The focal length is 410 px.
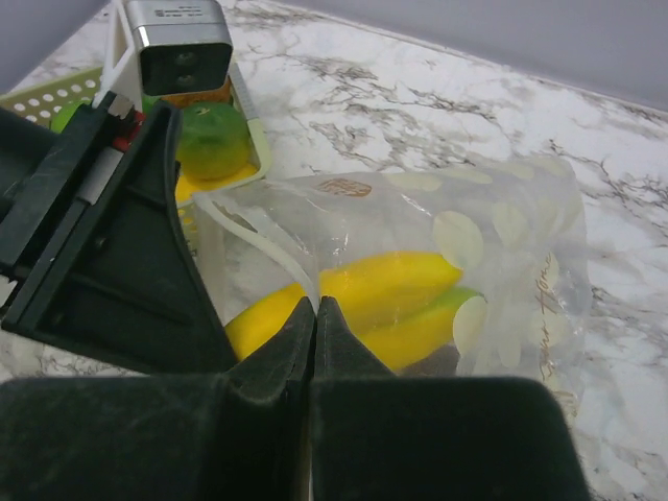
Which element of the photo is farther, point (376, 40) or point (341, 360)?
point (376, 40)

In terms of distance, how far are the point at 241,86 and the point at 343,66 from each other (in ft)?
0.551

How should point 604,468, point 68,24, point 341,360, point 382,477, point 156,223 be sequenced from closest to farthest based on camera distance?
point 382,477 → point 341,360 → point 156,223 → point 604,468 → point 68,24

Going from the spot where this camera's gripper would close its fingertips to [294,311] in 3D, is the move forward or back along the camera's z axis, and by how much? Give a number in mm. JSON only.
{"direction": "back", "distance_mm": 21}

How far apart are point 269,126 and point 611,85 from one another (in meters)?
0.378

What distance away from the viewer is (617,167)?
15.83 inches

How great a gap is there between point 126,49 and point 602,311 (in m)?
0.384

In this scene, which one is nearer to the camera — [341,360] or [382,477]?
[382,477]

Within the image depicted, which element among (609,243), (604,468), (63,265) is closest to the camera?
(63,265)

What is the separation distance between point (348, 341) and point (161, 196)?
0.341ft

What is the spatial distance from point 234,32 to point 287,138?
206mm

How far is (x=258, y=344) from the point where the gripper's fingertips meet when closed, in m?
0.041

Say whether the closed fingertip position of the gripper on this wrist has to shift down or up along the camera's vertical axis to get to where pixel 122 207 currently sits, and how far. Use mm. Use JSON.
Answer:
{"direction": "up", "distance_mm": 37}

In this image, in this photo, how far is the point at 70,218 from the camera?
142 mm

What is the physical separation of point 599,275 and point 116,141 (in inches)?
14.95

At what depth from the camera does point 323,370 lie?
82 millimetres

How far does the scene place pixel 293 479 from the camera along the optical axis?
6.8cm

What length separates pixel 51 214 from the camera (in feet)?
0.473

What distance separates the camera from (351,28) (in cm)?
52.7

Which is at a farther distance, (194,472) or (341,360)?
(341,360)

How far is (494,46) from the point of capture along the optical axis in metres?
0.475

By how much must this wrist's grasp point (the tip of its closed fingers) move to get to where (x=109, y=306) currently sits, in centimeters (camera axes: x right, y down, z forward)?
(-7.9, 0.0, 0.3)

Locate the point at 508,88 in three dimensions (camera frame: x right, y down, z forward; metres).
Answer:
(0.194, -0.186, 0.459)

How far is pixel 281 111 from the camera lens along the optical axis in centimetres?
47.5

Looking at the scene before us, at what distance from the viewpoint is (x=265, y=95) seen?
48.8 centimetres

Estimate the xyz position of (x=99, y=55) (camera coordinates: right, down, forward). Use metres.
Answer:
(-0.322, -0.267, 0.549)

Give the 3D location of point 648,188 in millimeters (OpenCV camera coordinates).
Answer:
(300, -62, 389)
